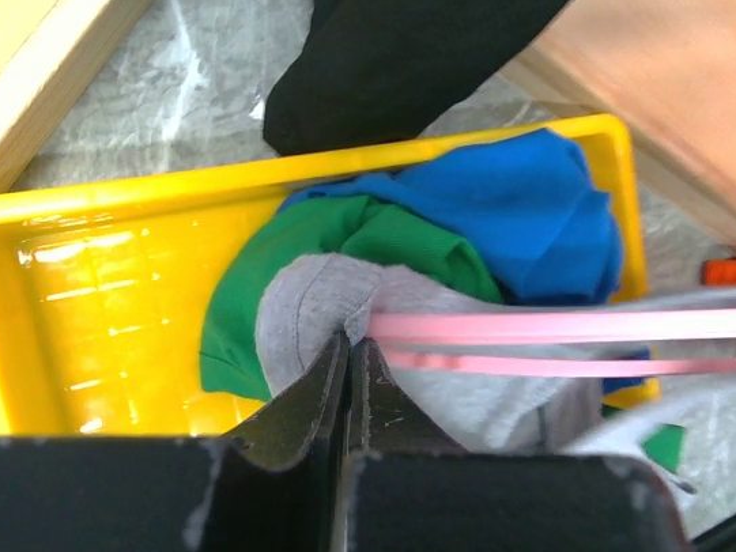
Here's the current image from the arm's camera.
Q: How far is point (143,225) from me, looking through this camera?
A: Somewhere near 293 mm.
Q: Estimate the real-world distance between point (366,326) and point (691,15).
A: Close to 440 mm.
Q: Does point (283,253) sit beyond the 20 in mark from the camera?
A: No.
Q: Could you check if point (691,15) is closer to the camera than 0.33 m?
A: No.
